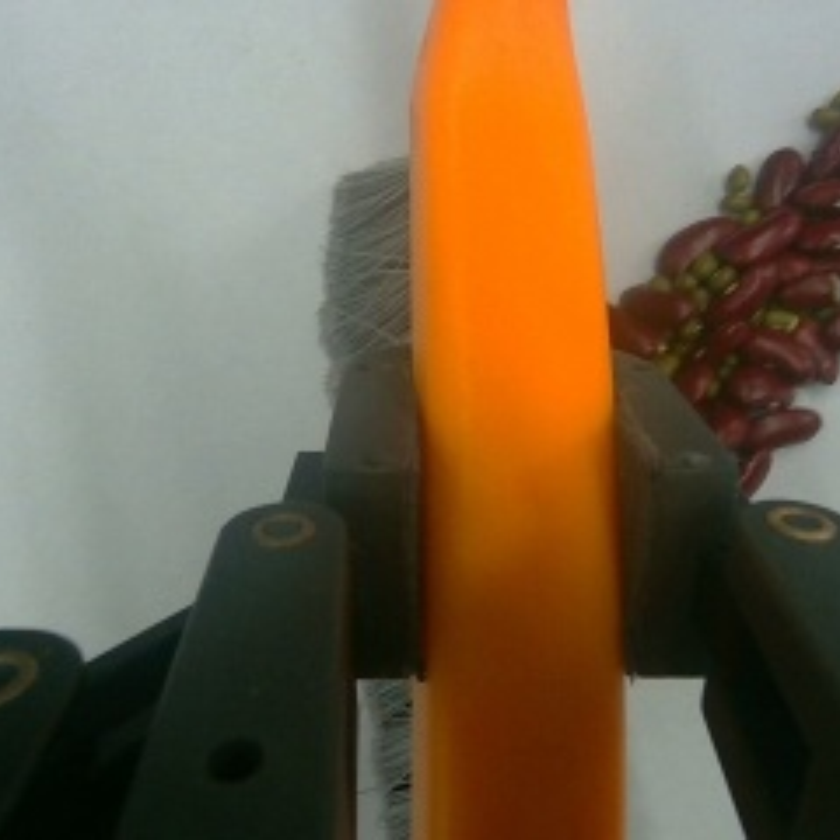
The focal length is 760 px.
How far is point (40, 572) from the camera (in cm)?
15.1
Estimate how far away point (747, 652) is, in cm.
6.9
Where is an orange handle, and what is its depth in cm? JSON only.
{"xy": [519, 761], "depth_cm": 7.8}
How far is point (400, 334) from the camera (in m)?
0.141
